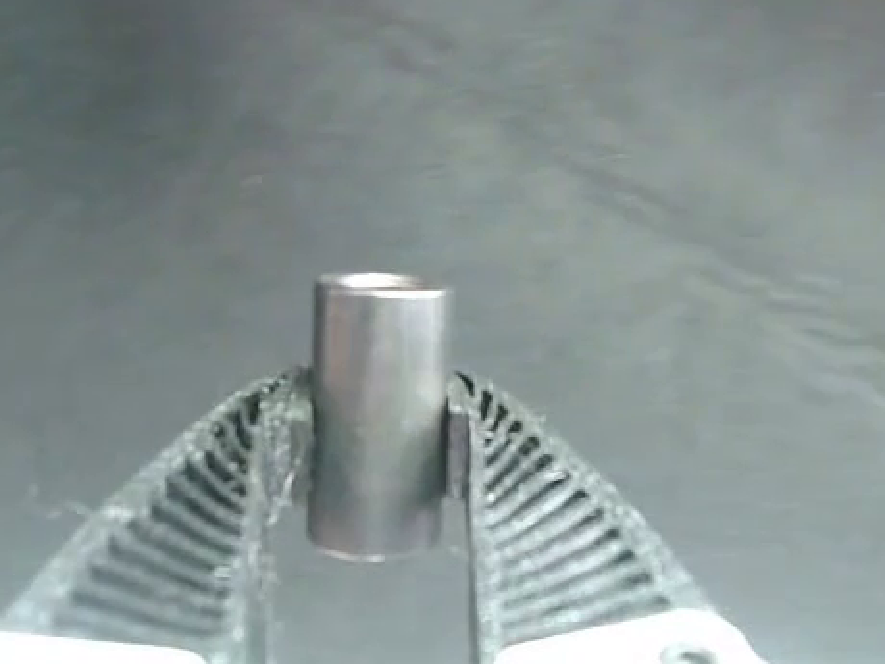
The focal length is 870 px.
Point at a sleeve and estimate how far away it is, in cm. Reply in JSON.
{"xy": [381, 335], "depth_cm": 11.8}
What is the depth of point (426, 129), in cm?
26.1
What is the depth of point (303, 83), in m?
0.251
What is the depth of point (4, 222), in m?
0.220
